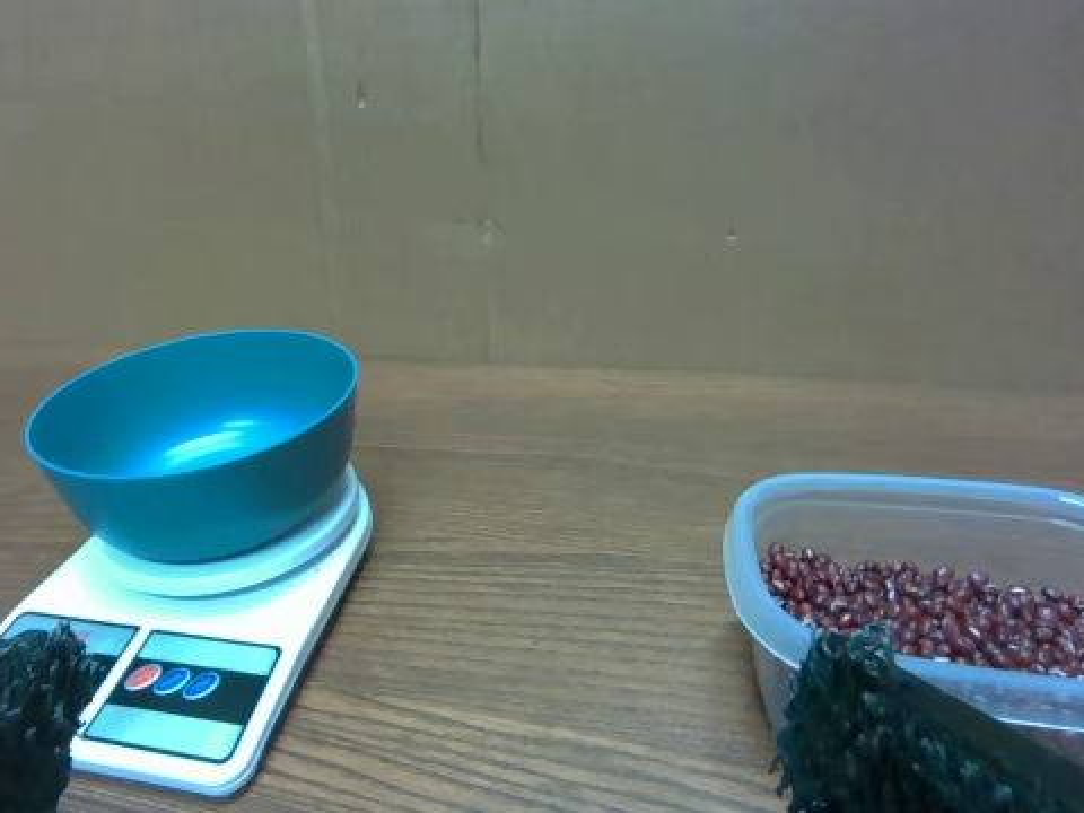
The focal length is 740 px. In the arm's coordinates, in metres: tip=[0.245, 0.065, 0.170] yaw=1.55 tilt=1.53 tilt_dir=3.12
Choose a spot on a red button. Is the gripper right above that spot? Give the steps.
Red button: at (147, 674)
Where the gripper would land: below the image
Error right in the image: about -0.142 m
Error up in the image: about 0.162 m
Image right, in the arm's axes = (cos(yaw), sin(yaw)) = (cos(1.55), sin(1.55)) = (0.021, 1.000)
Image up, in the arm's axes = (-sin(yaw), cos(yaw)) = (-1.000, 0.021)
Move = error right * image right + error up * image up = -0.142 * (0.021, 1.000) + 0.162 * (-1.000, 0.021) = (-0.165, -0.139) m
Target = tip + move = (0.245, 0.065) + (-0.165, -0.139) = (0.080, -0.074) m
Length of the move = sqrt((-0.165)^2 + (-0.139)^2) = 0.216 m
Lined up (within 0.02 m)? 0.216 >= 0.02, so no
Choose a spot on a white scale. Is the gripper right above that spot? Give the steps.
White scale: at (208, 628)
Where the gripper would land: below the image
Error right in the image: about -0.122 m
Error up in the image: about 0.186 m
Image right, in the arm's axes = (cos(yaw), sin(yaw)) = (cos(1.55), sin(1.55)) = (0.021, 1.000)
Image up, in the arm's axes = (-sin(yaw), cos(yaw)) = (-1.000, 0.021)
Move = error right * image right + error up * image up = -0.122 * (0.021, 1.000) + 0.186 * (-1.000, 0.021) = (-0.189, -0.118) m
Target = tip + move = (0.245, 0.065) + (-0.189, -0.118) = (0.056, -0.053) m
Length of the move = sqrt((-0.189)^2 + (-0.118)^2) = 0.223 m
Lined up (within 0.02 m)? 0.223 >= 0.02, so no
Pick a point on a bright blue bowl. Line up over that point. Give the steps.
Bright blue bowl: at (188, 441)
Where the gripper would land: below the image
Error right in the image: about -0.170 m
Error up in the image: about 0.322 m
Image right, in the arm's axes = (cos(yaw), sin(yaw)) = (cos(1.55), sin(1.55)) = (0.021, 1.000)
Image up, in the arm's axes = (-sin(yaw), cos(yaw)) = (-1.000, 0.021)
Move = error right * image right + error up * image up = -0.170 * (0.021, 1.000) + 0.322 * (-1.000, 0.021) = (-0.326, -0.163) m
Target = tip + move = (0.245, 0.065) + (-0.326, -0.163) = (-0.081, -0.098) m
Length of the move = sqrt((-0.326)^2 + (-0.163)^2) = 0.364 m
Lined up before moving (within 0.02 m)? 0.364 >= 0.02, so no
